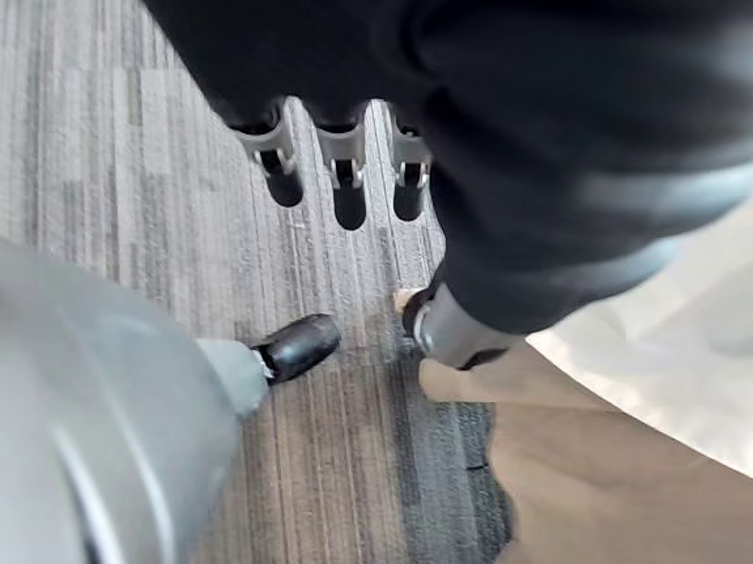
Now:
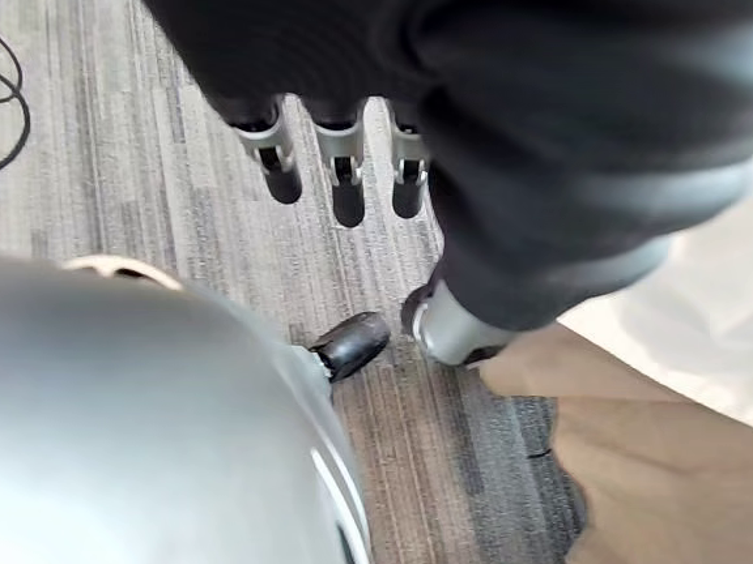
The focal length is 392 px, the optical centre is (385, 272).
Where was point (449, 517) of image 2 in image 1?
[382, 528]
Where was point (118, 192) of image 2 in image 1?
[62, 170]
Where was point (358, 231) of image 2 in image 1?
[318, 232]
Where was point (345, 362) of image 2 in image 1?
[290, 364]
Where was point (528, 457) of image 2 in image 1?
[467, 469]
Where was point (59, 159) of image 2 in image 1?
[2, 131]
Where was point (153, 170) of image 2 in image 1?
[104, 151]
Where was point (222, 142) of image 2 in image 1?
[183, 129]
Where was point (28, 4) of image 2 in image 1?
out of view
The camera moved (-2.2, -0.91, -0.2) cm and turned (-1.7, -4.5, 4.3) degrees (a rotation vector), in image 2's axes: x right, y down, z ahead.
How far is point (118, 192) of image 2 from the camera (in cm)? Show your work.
Same point in image 1: (62, 170)
Lens distortion: small
With the camera's turn undone = (62, 170) rotated by (1.7, 4.5, -4.3) degrees = (102, 186)
Shift in x = 102 - 118 = -16 px
Pixels from centre = 102 - 385 = -283 px
Depth = (focal length × move right - pixels from centre × move ahead) / shift = (392 × (-2.2) - (-283) × (-0.2)) / (-16) = (-862.4 - 56.6) / (-16) = -919 / (-16) = 57.4 cm
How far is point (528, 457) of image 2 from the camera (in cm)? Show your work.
Same point in image 1: (467, 469)
Lens distortion: small
With the camera's turn undone = (467, 469) rotated by (1.7, 4.5, -4.3) degrees = (513, 451)
Shift in x = 513 - 528 = -15 px
Pixels from centre = 513 - 385 = 128 px
Depth = (focal length × move right - pixels from centre × move ahead) / shift = (392 × (-2.2) - 128 × (-0.2)) / (-15) = (-862.4 - (-25.6)) / (-15) = -836.8 / (-15) = 55.8 cm
